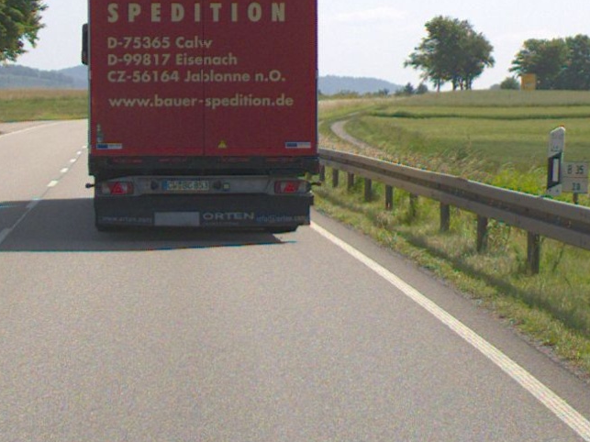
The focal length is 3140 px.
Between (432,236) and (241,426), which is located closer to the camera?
(241,426)

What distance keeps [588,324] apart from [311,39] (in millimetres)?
12850

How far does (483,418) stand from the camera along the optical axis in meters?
15.5

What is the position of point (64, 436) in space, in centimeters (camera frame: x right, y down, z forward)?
(-106, 99, 1453)

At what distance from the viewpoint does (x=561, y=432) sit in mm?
14871

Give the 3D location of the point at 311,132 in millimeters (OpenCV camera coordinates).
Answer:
(178, -946, 33931)

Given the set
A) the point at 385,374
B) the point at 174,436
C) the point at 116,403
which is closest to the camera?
the point at 174,436

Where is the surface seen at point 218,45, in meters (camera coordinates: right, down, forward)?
(-0.82, -1.88, 33.85)

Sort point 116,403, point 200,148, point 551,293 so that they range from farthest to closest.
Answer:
1. point 200,148
2. point 551,293
3. point 116,403

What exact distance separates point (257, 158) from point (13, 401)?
1764 centimetres

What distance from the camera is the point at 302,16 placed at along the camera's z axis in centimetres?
3386

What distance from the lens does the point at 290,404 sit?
16.2 metres

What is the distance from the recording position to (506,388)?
675 inches

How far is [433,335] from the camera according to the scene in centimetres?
2095

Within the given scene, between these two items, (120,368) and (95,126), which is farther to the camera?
(95,126)

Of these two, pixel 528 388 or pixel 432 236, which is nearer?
pixel 528 388

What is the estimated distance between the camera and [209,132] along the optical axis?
111ft

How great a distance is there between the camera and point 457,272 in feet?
93.5

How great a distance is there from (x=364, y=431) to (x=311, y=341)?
5656mm

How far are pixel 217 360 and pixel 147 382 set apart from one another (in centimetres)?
150

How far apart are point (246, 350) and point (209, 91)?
14.5m

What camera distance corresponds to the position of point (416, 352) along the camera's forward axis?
19446 millimetres

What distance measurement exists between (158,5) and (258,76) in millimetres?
1332
